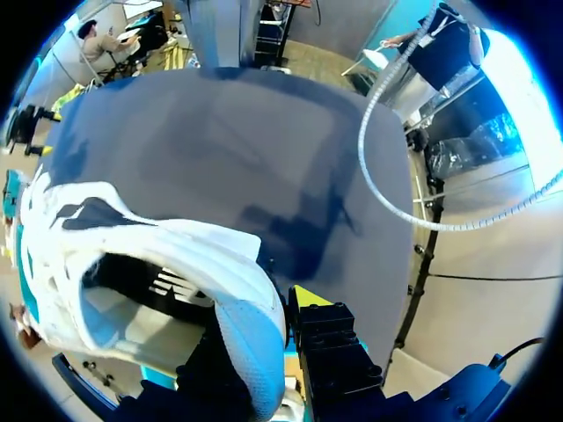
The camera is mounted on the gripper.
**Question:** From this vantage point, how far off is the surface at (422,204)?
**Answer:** Looking through the camera, the surface at (422,204) is about 54.5 in away.

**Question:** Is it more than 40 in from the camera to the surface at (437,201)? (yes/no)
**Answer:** yes

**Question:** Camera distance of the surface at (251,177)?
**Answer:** The image puts the surface at (251,177) at a depth of 15.1 in.

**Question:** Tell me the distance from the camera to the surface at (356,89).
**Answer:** The surface at (356,89) appears at a camera distance of 57.9 in.

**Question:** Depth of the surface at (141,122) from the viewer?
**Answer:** The surface at (141,122) lies at roughly 14.2 in from the camera.

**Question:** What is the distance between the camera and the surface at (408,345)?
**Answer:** Along the camera's viewing axis, the surface at (408,345) is 38.2 in out.

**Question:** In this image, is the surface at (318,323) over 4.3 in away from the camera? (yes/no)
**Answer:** no

